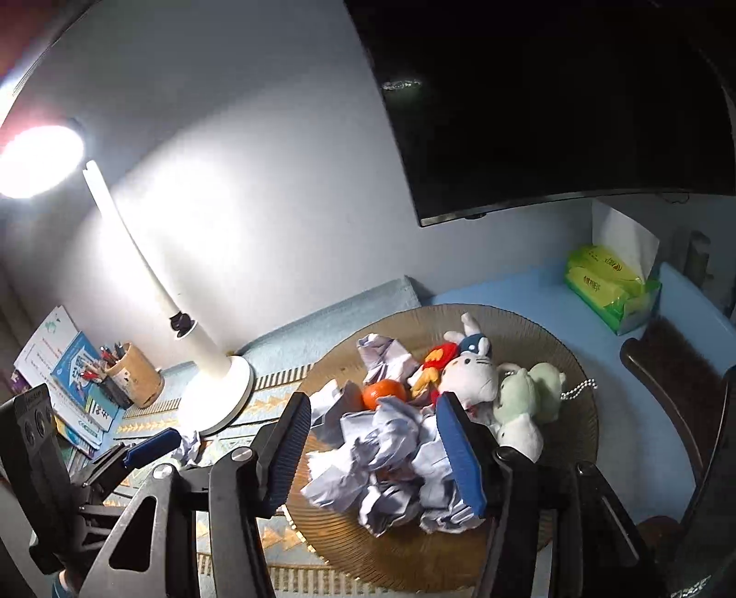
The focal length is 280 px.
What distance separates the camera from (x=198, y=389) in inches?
16.48

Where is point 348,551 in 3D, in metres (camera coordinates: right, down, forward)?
(-0.017, 0.169, 0.162)

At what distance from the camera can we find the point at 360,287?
1.422 ft

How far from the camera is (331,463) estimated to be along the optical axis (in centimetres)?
19.9

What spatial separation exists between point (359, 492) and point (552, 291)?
0.387 metres

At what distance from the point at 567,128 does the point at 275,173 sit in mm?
358

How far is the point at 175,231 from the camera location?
0.344 m

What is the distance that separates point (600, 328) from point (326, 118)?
0.449m

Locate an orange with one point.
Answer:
(384,393)

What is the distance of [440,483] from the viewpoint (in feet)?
0.563

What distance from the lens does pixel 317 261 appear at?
402 millimetres

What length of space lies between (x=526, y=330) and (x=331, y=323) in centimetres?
29.6

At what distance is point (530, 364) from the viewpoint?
22.6 centimetres

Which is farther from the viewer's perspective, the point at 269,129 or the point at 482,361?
the point at 269,129

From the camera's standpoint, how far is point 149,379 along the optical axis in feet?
1.498

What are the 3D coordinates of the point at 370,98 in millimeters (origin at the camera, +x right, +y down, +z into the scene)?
(0, -280, 267)

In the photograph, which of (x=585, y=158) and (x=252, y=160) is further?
(x=252, y=160)

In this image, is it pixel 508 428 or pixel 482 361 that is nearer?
pixel 508 428

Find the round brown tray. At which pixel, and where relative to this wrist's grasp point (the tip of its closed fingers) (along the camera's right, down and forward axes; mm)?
(543,331), offset (158, -31, 98)
